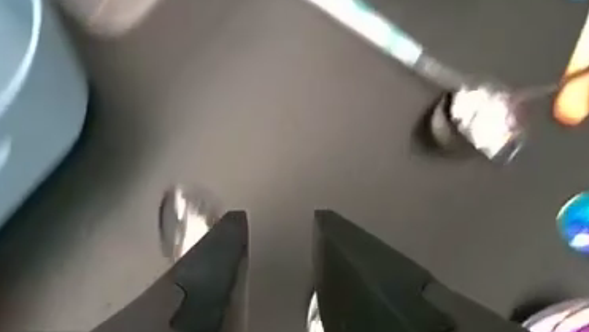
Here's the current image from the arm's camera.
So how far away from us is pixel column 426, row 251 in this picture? 305 mm from the camera.
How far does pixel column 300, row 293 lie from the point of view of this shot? Depth: 297 mm.
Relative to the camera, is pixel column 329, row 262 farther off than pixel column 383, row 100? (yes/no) no
